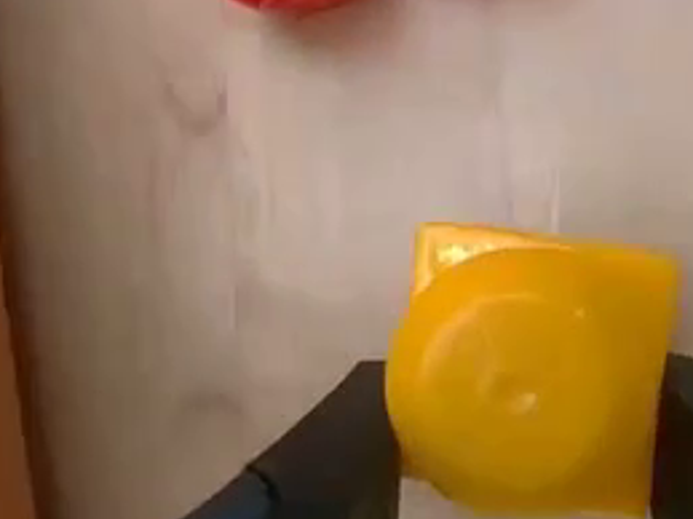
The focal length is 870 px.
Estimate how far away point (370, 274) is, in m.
0.141
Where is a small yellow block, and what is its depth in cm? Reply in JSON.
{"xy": [528, 351], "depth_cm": 8.7}
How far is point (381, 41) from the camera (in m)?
0.142
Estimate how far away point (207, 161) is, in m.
0.146
